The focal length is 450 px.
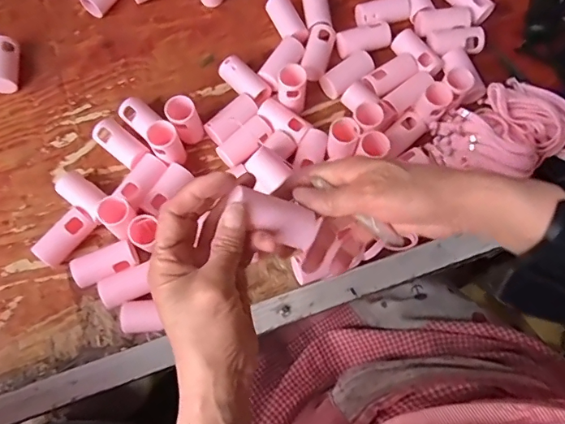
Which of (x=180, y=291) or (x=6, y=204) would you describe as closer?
(x=180, y=291)

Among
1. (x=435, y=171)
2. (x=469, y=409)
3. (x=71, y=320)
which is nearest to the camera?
(x=469, y=409)

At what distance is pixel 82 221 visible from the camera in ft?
1.572

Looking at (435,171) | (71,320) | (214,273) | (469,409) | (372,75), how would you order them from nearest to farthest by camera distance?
(469,409), (214,273), (435,171), (71,320), (372,75)

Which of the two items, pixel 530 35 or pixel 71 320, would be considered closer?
pixel 71 320

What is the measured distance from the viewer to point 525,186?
0.296 m

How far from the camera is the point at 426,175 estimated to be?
30.8cm

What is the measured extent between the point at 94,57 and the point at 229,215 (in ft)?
1.305

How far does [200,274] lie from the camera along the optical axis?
11.06 inches

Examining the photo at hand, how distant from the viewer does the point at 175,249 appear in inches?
11.71

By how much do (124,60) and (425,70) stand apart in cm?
37.3

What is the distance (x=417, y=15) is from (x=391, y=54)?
57 mm

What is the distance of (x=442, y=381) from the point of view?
1.243 ft

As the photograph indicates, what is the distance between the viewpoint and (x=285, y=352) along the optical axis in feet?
1.851

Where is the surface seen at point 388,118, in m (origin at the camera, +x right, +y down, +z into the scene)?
(0.123, -0.108, 0.526)

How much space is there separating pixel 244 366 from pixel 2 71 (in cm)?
47.9

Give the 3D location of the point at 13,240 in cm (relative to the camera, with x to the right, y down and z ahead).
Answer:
(-29.6, 3.1, 50.1)

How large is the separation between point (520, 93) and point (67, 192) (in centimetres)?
52.1

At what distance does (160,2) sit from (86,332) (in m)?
0.420

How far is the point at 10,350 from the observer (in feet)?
1.536

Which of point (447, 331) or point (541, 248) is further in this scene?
point (447, 331)

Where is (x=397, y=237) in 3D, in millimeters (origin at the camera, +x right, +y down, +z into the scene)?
(92, 21, 365)

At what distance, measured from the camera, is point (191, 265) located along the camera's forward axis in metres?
0.301
